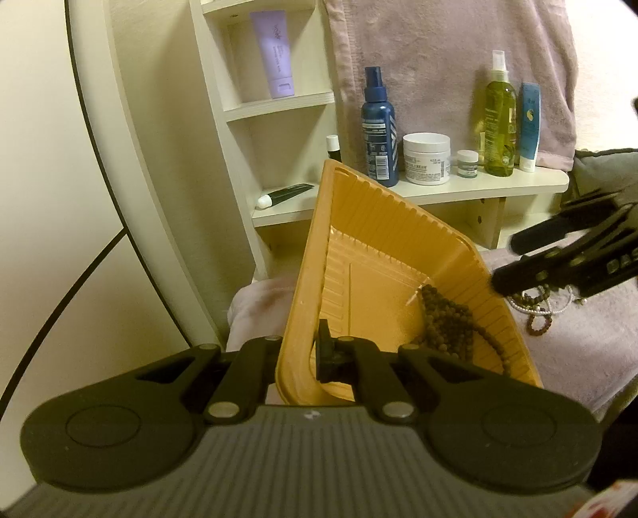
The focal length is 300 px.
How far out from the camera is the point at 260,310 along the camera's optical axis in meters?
0.358

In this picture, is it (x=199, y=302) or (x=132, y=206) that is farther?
(x=199, y=302)

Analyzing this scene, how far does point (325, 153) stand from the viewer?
0.400 meters

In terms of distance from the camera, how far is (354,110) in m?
0.355

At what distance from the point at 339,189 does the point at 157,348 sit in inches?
16.03

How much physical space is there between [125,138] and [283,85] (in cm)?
22.9

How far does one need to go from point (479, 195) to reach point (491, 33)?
0.251 m

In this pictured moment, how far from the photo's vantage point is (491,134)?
0.340 meters

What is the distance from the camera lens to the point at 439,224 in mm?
311

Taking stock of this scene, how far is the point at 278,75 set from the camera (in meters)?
0.286

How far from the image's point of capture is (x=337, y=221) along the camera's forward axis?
0.997ft

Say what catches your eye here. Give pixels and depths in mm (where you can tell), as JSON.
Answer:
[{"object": "orange plastic tray", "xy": [382, 247], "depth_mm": 324}, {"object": "dark beaded necklace", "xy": [446, 323]}, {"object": "mauve cloth", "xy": [578, 359]}, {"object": "lilac tube", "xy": [277, 52], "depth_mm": 272}, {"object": "blue spray bottle", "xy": [379, 132], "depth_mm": 328}, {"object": "pink towel", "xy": [438, 60], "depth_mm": 313}]

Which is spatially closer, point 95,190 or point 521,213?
point 95,190

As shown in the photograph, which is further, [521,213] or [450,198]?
[521,213]

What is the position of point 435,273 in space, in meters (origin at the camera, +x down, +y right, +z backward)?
(0.025, 0.149, -0.338)

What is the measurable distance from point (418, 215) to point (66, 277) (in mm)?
422

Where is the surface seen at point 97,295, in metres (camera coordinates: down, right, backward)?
(0.059, -0.293, -0.329)

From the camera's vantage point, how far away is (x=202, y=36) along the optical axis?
0.230 metres
